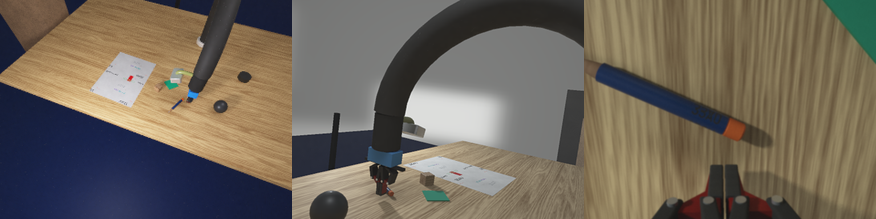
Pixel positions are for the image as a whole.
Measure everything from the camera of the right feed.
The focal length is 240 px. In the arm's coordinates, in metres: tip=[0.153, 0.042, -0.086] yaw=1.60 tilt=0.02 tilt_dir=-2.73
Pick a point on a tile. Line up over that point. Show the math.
Tile: at (865, 12)
Going straight down, the gripper lands at: (724, 168)
Offset right in the image ≈ 0.068 m
Offset up in the image ≈ 0.084 m
Image right, in the arm's axes = (cos(yaw), sin(yaw)) = (cos(1.60), sin(1.60)) = (-0.029, 1.000)
Image up, in the arm's axes = (-sin(yaw), cos(yaw)) = (-1.000, -0.029)
Move = offset right * image right + offset up * image up = 0.068 * (-0.029, 1.000) + 0.084 * (-1.000, -0.029) = (-0.086, 0.066) m
Goal = tip + move = (0.153, 0.042) + (-0.086, 0.066) = (0.067, 0.108) m
Distance to move = sqrt((-0.086)^2 + 0.066^2) = 0.108 m
Lined up before moving (within 0.02 m)? 0.108 >= 0.02, so no
